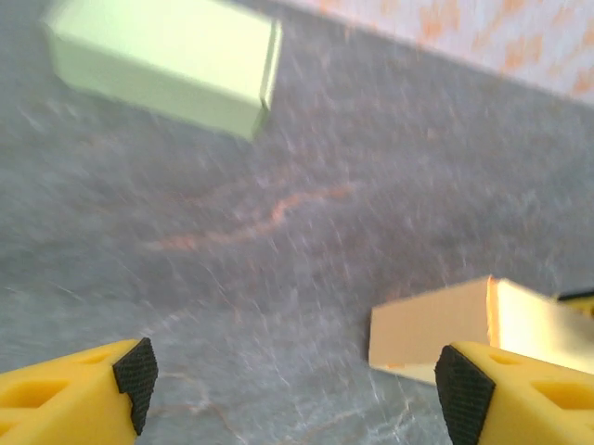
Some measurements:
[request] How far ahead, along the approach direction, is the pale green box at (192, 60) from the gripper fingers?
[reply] 8.7 inches
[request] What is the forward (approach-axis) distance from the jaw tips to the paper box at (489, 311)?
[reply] 2.7 inches
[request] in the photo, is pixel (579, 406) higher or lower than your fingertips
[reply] Lower
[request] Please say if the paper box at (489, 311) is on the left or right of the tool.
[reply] Right
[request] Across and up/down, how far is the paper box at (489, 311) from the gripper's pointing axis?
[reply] 3.6 inches to the right, then 1.6 inches down
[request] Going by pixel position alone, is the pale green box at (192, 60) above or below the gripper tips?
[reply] Above
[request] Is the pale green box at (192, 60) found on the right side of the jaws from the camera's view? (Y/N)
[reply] N
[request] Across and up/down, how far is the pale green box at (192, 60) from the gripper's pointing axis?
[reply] 3.1 inches to the left, then 2.5 inches up
